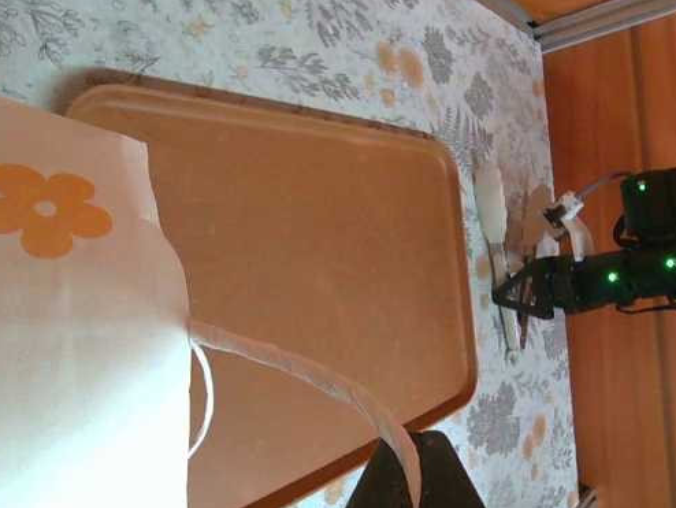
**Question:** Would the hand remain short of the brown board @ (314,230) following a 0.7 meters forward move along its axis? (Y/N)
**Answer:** N

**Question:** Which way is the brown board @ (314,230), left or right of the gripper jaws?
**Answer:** Left

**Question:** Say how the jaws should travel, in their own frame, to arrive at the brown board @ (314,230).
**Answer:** Left: 0.071 meters, down: 0.081 meters, forward: 0.306 meters

